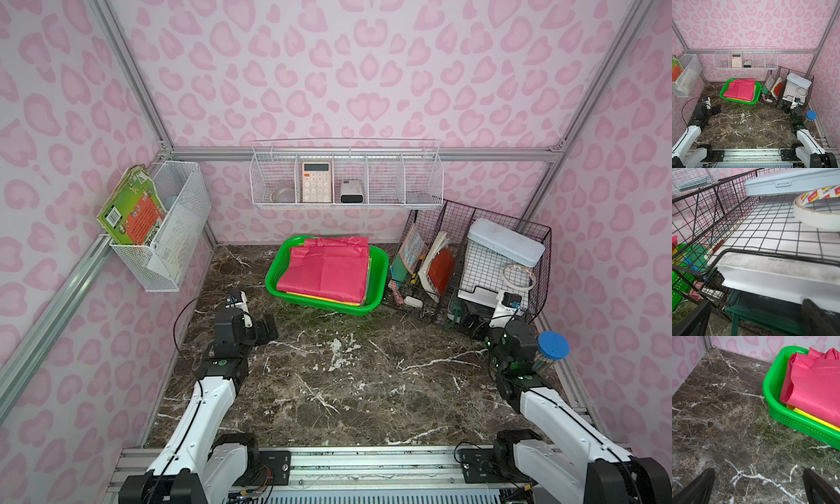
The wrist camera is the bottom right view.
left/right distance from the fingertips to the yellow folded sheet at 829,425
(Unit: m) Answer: Right by 0.141 meters
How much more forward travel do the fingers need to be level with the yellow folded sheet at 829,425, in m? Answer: 0.100 meters
